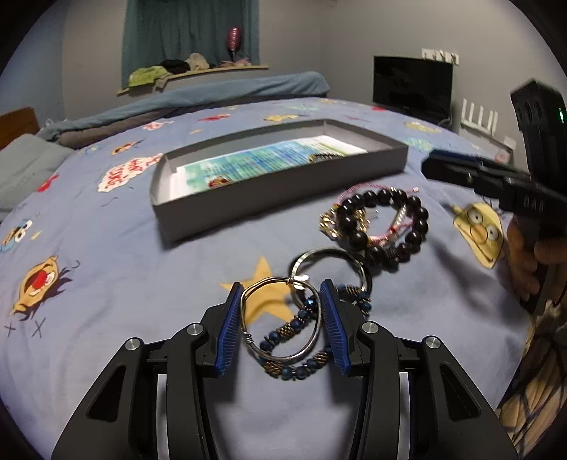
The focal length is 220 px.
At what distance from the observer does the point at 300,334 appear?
0.366ft

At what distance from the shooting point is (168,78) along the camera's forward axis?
1.516m

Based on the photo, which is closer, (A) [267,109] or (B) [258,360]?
(B) [258,360]

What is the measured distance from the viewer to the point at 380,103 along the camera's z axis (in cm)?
143.8

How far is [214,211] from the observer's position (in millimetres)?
166

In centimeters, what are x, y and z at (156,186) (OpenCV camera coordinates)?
(-13.4, -5.0, 20.0)

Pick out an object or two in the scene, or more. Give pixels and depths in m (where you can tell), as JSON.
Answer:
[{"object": "silver wire bangle", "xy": [248, 301]}, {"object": "grey box", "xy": [269, 191], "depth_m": 0.178}, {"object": "black bead bracelet", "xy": [386, 226]}, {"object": "TV", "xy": [413, 85], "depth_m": 1.086}]

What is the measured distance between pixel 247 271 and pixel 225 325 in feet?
0.196

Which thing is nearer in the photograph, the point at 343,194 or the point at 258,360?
the point at 258,360

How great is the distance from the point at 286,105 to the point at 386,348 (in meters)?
0.928

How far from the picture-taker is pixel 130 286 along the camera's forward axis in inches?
4.98

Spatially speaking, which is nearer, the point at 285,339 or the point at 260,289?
the point at 285,339

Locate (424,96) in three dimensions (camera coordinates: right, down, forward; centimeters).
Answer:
(98.0, -95.4, 105.4)

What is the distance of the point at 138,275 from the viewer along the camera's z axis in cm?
13.7

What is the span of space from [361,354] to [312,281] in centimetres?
6.9

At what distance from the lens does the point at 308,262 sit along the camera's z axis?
14.5 centimetres

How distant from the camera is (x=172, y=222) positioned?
0.505 feet

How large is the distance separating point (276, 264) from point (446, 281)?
12.8cm
